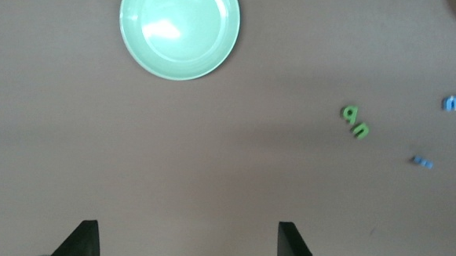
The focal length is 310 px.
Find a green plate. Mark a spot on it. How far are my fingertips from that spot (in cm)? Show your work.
Where the fingertips would meet: at (188, 238), depth: about 16.4 cm
Green plate: at (179, 11), depth: about 52.4 cm
Forward = object depth - fingertip depth = 52.4 - 16.4 = 36.0 cm
Right of the fingertips: about -3.8 cm
Down from the fingertips: about -25.7 cm
Total distance = sqrt(forward^2 + right^2 + down^2) = sqrt(36.0^2 + (-3.8)^2 + (-25.7)^2) = 44.4 cm
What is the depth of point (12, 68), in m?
0.56
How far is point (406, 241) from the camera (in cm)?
62.0
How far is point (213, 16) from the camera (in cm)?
52.5
